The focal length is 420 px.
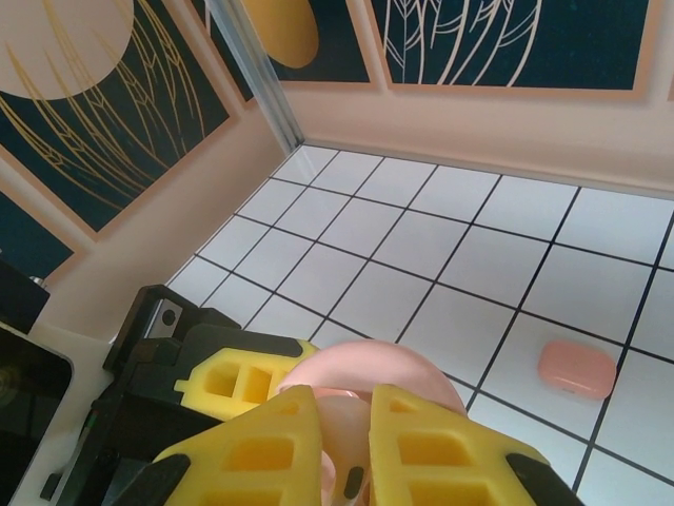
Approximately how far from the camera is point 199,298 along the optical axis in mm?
630

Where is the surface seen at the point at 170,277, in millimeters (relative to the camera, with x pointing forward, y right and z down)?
(697, -280, 34)

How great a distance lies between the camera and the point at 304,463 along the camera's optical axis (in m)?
0.06

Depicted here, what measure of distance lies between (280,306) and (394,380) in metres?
0.48

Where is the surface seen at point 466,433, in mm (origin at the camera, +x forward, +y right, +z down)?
(69, 22, 29)

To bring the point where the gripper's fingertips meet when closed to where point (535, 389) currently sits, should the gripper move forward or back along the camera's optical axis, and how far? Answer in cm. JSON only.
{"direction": "forward", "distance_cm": 29.2}

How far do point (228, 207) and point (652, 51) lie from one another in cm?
63.8

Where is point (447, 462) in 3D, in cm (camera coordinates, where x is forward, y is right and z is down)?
(7.1, 1.9, 3.5)

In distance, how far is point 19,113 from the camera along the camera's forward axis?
1.763ft

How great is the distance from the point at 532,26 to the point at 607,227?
0.24 metres

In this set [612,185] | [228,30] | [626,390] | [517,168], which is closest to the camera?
[626,390]

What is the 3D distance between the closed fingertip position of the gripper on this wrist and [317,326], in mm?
431

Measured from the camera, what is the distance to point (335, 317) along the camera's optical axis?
519mm

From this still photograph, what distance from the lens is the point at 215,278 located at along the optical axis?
64.8 cm

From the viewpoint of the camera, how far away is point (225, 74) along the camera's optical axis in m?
0.74

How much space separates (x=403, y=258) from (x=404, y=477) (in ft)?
1.61

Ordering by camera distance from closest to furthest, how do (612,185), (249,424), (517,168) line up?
(249,424), (612,185), (517,168)

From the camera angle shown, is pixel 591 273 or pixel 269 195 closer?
pixel 591 273

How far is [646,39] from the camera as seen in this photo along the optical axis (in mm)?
397

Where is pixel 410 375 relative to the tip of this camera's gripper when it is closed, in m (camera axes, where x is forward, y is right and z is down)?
(0.002, 0.015, -0.007)

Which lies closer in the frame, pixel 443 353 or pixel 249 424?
pixel 249 424

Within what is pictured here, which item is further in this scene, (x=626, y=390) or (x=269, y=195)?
(x=269, y=195)

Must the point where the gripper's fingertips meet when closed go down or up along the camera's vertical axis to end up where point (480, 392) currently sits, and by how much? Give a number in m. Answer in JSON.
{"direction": "down", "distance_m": 0.096}

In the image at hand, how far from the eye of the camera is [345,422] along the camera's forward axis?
85 millimetres

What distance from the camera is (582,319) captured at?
1.349 feet

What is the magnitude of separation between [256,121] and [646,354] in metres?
0.71

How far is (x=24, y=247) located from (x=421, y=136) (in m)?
0.61
